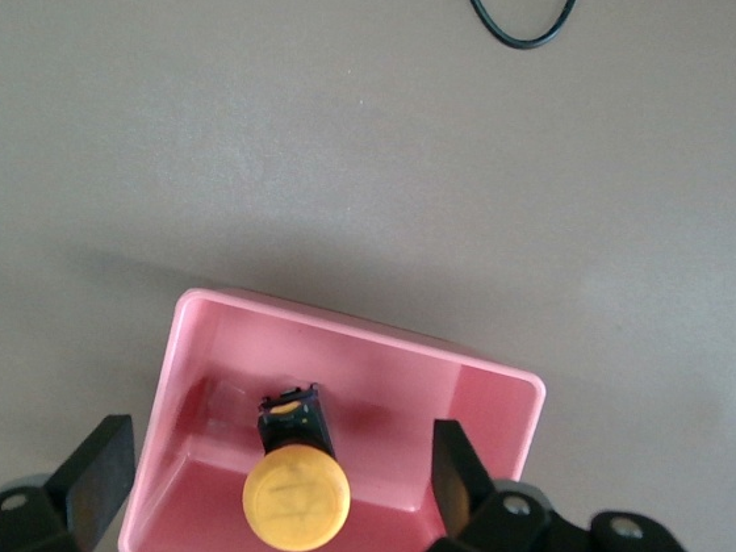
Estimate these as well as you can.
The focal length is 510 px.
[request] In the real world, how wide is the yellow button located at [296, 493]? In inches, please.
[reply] About 1.5 inches, judging by the image.
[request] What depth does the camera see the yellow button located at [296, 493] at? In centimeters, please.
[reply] Somewhere near 18.1 centimeters.
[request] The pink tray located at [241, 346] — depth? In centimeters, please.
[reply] About 25.7 centimeters.
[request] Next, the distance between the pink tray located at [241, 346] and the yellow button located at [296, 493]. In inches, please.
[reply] Looks like 3.6 inches.
